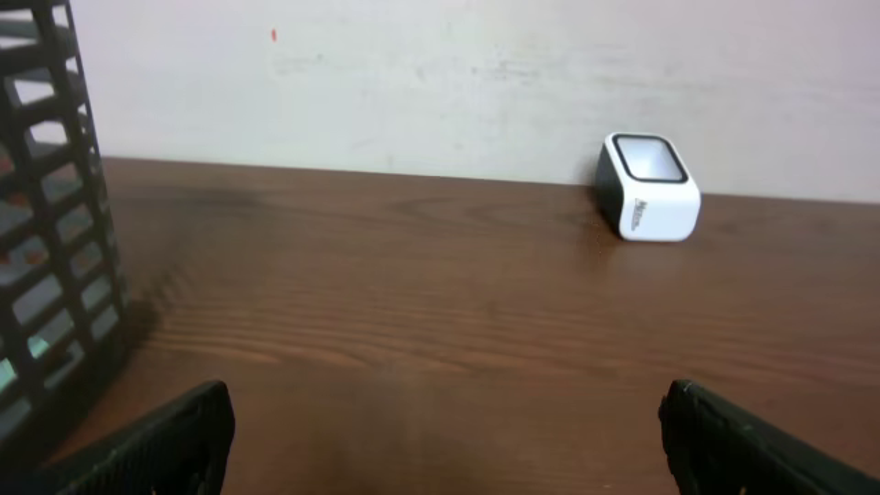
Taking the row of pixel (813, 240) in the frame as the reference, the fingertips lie below it.
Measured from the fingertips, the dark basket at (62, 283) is 23.7cm away.
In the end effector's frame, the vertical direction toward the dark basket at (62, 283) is down.
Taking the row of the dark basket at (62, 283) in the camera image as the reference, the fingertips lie below it.
